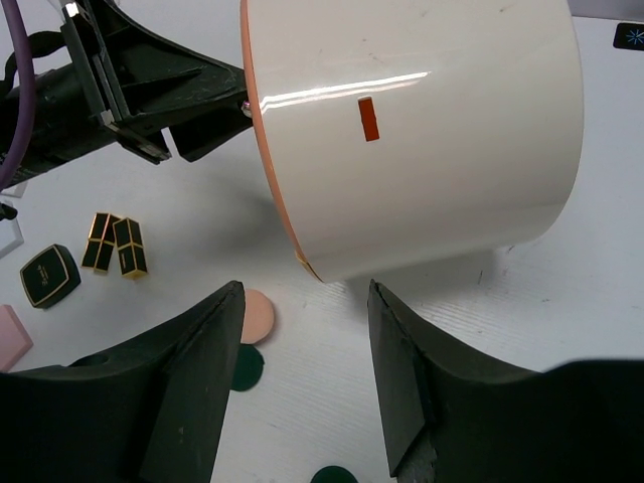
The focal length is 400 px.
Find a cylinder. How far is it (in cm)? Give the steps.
Position in the image: (423, 132)
Edges: (258, 142), (582, 124)
Apparent size = √((582 - 258)² + (142 - 124)²) = 324 px
Physical size ≈ 17.4 cm
Distance from the camera = focal length · physical size / apparent size = 400 · 17.4 / 324 = 21.5 cm
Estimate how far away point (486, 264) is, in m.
0.41
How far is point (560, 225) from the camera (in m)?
0.40
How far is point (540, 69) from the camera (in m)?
0.20
